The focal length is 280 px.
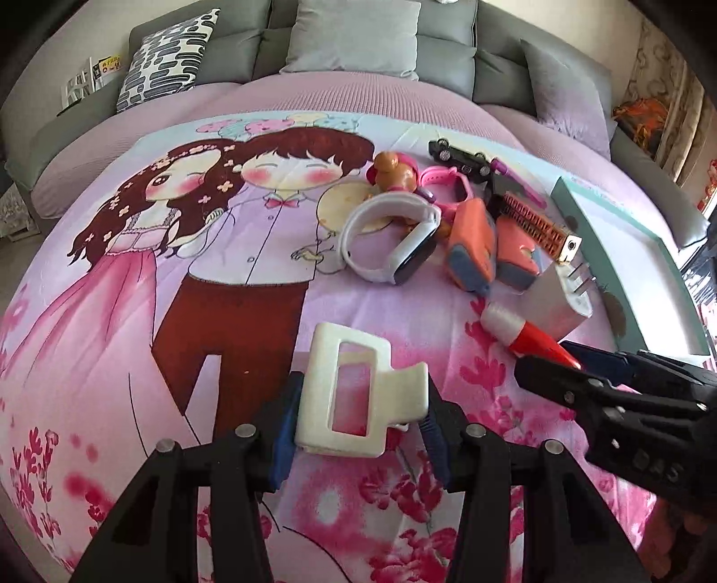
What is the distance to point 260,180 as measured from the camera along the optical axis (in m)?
0.207

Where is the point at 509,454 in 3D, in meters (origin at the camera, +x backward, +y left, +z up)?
(-0.063, -0.044, -0.042)

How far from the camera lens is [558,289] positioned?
5.11 inches

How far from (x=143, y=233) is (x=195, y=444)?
170 millimetres

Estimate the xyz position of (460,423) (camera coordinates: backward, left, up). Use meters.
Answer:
(-0.082, -0.035, -0.038)

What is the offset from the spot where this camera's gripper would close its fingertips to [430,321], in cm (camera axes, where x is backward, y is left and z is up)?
(-1.9, -4.1, 2.8)

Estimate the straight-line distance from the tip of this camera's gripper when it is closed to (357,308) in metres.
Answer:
0.040

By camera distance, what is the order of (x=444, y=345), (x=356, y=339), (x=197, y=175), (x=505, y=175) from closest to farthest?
(x=356, y=339) < (x=444, y=345) < (x=197, y=175) < (x=505, y=175)

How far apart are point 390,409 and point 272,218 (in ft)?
0.501

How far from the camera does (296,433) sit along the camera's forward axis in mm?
87

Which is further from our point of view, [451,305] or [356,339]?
[451,305]

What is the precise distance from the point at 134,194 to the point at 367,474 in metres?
0.305

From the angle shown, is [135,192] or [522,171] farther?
[522,171]

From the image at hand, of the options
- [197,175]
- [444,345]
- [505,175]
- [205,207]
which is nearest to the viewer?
[444,345]

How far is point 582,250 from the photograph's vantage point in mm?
208

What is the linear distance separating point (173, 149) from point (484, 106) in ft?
3.196

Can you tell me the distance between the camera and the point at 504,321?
0.460 ft

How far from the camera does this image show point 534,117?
61.9cm

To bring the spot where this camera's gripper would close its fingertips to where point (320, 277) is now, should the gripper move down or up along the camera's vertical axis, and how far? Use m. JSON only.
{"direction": "up", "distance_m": 0.053}

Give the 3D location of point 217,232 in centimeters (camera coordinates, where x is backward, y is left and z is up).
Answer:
(-17.2, 9.9, 5.4)

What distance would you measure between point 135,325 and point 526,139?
2.563ft

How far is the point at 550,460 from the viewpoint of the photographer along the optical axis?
0.184ft

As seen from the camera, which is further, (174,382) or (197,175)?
(197,175)

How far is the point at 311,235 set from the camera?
179mm

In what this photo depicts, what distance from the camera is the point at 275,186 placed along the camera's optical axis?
204mm

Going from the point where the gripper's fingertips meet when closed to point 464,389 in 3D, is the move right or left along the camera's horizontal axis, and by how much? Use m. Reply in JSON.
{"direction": "right", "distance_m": 0.055}

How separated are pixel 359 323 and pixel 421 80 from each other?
0.920 meters
